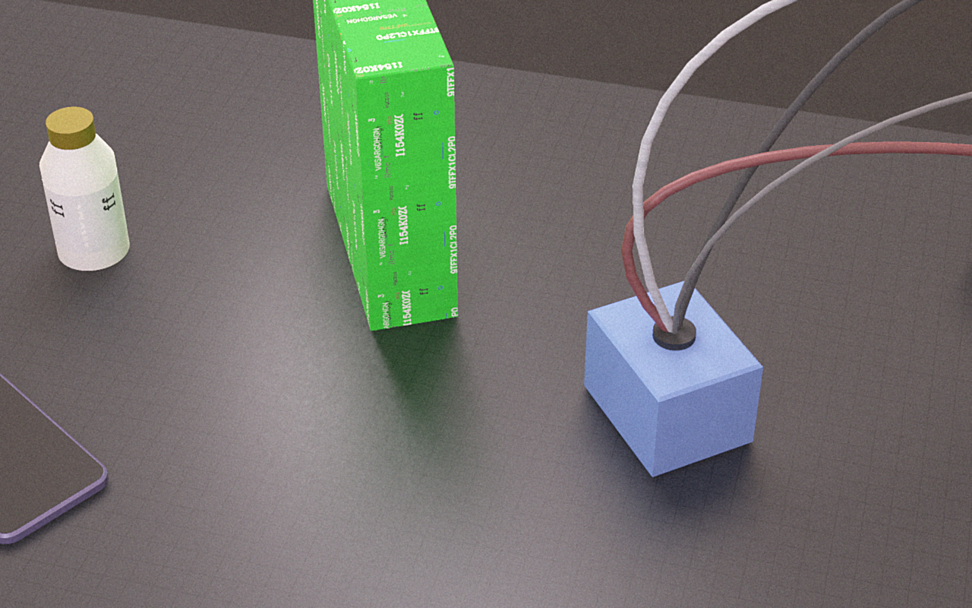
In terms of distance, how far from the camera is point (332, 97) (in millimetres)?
1131

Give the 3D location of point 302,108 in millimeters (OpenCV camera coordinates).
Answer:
(-138, -148, 1326)

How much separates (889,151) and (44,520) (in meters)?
0.523

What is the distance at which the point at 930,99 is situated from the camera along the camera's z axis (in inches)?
101.50

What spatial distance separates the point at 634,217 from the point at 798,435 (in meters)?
0.181

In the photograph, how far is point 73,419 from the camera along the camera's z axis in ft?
3.521

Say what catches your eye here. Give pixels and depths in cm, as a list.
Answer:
- box (391, 154): 104.8 cm

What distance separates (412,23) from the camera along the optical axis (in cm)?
105.1

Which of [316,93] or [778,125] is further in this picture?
[316,93]

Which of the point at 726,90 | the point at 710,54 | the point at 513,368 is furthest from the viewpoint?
the point at 726,90

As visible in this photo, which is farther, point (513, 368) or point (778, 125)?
point (513, 368)

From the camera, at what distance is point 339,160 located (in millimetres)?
1150

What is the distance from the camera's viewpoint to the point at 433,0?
2.793m

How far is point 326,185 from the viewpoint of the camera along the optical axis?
1252mm

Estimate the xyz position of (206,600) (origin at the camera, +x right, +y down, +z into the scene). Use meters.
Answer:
(-0.153, 0.163, 0.965)

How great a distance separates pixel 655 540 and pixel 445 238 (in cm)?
23.6

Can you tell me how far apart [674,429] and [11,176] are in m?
0.538

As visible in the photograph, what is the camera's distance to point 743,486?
102.9 centimetres
